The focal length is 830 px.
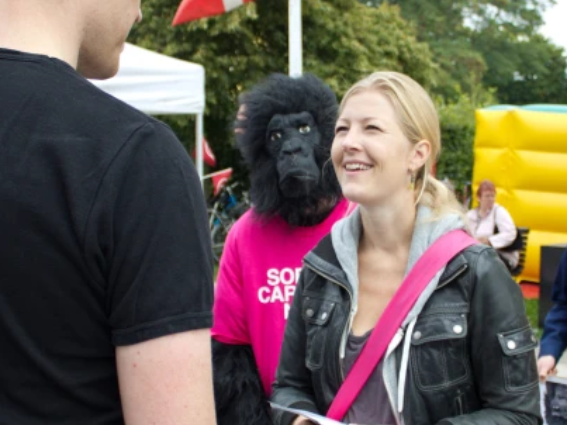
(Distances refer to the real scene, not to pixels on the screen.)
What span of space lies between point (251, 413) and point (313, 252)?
0.76 m

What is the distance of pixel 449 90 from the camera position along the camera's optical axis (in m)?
37.8

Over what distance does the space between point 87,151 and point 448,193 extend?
4.43 ft

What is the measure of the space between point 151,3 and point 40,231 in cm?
2055

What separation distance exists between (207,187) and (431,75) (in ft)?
33.9

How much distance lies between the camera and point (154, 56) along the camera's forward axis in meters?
7.17

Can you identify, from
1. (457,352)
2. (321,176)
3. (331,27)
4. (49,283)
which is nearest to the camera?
(49,283)

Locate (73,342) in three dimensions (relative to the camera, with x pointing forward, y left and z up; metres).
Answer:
(1.15, 0.28, -0.18)

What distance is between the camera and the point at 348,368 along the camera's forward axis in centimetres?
204

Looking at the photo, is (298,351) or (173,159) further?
(298,351)

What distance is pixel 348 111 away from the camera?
2169 millimetres

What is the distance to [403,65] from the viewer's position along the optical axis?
25856 mm

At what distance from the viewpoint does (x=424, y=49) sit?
26.6 metres

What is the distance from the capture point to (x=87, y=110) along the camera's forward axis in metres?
1.15

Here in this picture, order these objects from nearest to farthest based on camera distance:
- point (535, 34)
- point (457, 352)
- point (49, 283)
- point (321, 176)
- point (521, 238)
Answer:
point (49, 283), point (457, 352), point (321, 176), point (521, 238), point (535, 34)

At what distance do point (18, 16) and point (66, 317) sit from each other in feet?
1.43

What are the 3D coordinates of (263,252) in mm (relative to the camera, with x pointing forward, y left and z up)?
(2749, 63, -133)

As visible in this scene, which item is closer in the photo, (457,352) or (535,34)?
(457,352)

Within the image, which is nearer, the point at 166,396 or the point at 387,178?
the point at 166,396

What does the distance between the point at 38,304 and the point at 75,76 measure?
320 mm

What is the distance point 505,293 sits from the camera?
193cm

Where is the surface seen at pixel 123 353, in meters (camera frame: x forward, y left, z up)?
(1.14, 0.22, -0.19)

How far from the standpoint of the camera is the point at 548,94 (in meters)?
47.4
